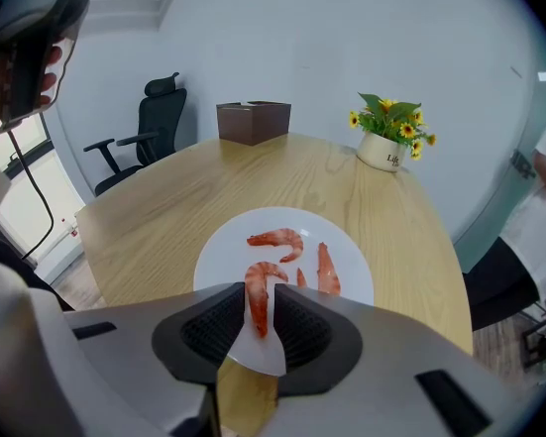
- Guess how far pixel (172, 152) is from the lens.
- 91.2 cm
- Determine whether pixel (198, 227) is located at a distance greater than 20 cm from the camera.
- no
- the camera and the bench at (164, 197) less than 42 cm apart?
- yes
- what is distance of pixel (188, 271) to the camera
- 12.1 cm
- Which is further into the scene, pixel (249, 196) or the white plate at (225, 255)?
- pixel (249, 196)
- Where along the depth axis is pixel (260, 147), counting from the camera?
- 35.2 cm
